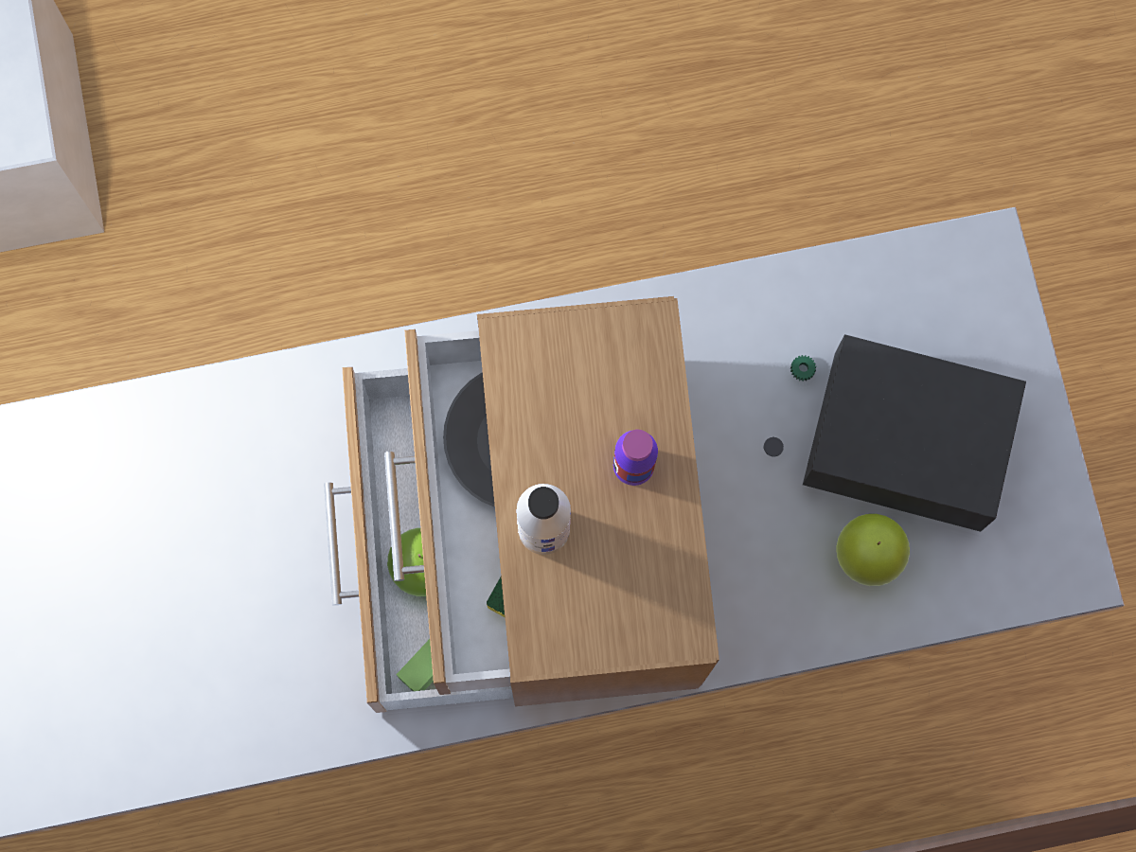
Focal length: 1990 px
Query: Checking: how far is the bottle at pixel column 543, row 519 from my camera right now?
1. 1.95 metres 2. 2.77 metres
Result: 1
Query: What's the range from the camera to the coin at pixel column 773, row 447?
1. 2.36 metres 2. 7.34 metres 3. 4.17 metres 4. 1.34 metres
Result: 1
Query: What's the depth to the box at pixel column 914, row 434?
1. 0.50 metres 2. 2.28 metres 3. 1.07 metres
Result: 2
